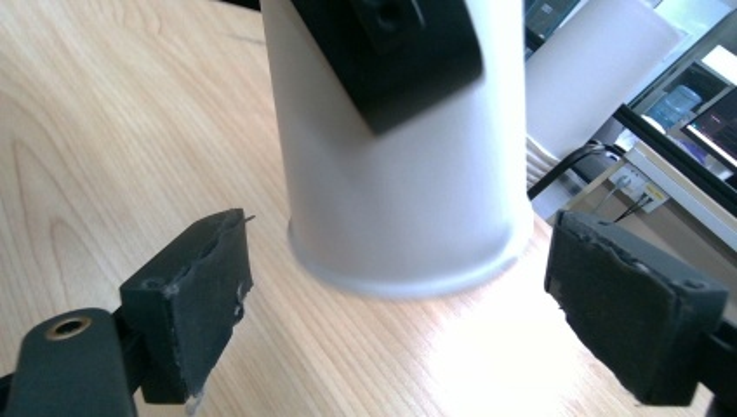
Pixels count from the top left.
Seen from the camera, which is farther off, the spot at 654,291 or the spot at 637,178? the spot at 637,178
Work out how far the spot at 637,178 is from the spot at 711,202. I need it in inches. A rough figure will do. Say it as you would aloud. eight inches
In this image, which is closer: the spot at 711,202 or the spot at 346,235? the spot at 346,235
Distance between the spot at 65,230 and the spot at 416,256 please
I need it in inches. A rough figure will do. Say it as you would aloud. six inches
